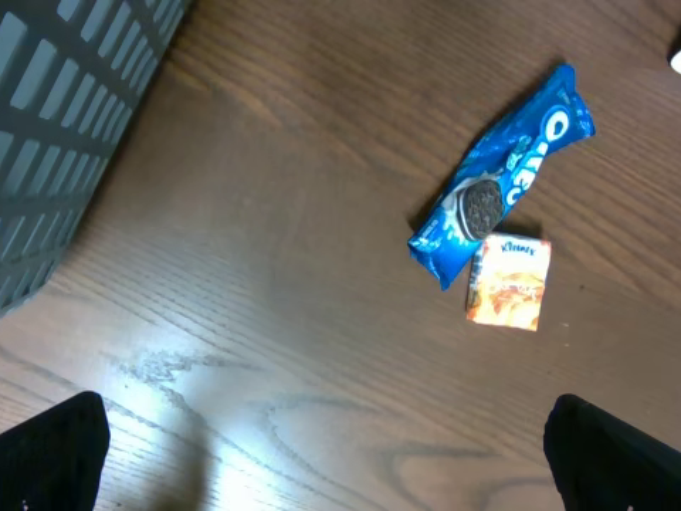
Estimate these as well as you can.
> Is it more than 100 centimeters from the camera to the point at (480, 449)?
no
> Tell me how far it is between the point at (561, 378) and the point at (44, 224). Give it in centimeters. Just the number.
41.7
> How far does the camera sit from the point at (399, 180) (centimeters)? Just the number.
37.4
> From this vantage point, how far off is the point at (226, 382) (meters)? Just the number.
0.367
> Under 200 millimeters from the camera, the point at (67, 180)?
no
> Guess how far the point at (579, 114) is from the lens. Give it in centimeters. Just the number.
36.2
